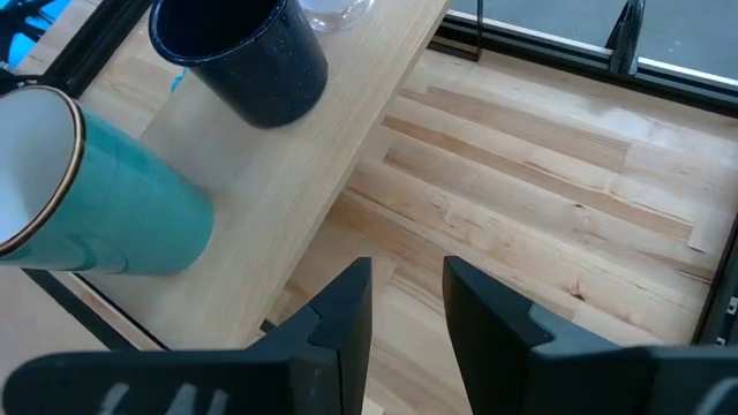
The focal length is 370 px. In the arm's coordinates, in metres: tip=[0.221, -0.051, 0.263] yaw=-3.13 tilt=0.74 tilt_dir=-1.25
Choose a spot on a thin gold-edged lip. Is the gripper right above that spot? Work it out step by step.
Thin gold-edged lip: pixel (21, 236)
Spot straight below the gripper: (464, 320)
Offset right in the picture ≈ -0.193 m
Offset up in the picture ≈ 0.026 m
Picture right, in the arm's axes = (cos(yaw), sin(yaw)) = (cos(-3.13), sin(-3.13)) = (-1.000, -0.012)
Picture up, in the arm's axes = (-sin(yaw), cos(yaw)) = (0.012, -1.000)
Move = offset right × picture right + offset up × picture up = -0.193 × (-1.000, -0.012) + 0.026 × (0.012, -1.000) = (0.193, -0.024) m
New position = tip + move = (0.221, -0.051) + (0.193, -0.024) = (0.414, -0.075) m
Distance to move = √(0.193² + (-0.024)²) = 0.194 m
Lined up (within 0.02 m)? 0.194 ≥ 0.02, so no
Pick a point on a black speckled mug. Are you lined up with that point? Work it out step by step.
Black speckled mug: pixel (245, 40)
Spot straight below the gripper: (464, 320)
Offset right in the picture ≈ -0.101 m
Offset up in the picture ≈ 0.144 m
Picture right, in the arm's axes = (cos(yaw), sin(yaw)) = (cos(-3.13), sin(-3.13)) = (-1.000, -0.012)
Picture up, in the arm's axes = (-sin(yaw), cos(yaw)) = (0.012, -1.000)
Move = offset right × picture right + offset up × picture up = -0.101 × (-1.000, -0.012) + 0.144 × (0.012, -1.000) = (0.103, -0.143) m
New position = tip + move = (0.221, -0.051) + (0.103, -0.143) = (0.324, -0.194) m
Distance to move = √(0.103² + (-0.143)²) = 0.176 m
Lined up (within 0.02 m)? 0.176 ≥ 0.02, so no
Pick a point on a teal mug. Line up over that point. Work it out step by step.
Teal mug: pixel (104, 213)
Spot straight below the gripper: (464, 320)
Offset right in the picture ≈ -0.179 m
Offset up in the picture ≈ 0.046 m
Picture right, in the arm's axes = (cos(yaw), sin(yaw)) = (cos(-3.13), sin(-3.13)) = (-1.000, -0.012)
Picture up, in the arm's axes = (-sin(yaw), cos(yaw)) = (0.012, -1.000)
Move = offset right × picture right + offset up × picture up = -0.179 × (-1.000, -0.012) + 0.046 × (0.012, -1.000) = (0.180, -0.044) m
New position = tip + move = (0.221, -0.051) + (0.180, -0.044) = (0.401, -0.095) m
Distance to move = √(0.180² + (-0.044)²) = 0.185 m
Lined up already (within 0.02 m)? 0.185 ≥ 0.02, so no
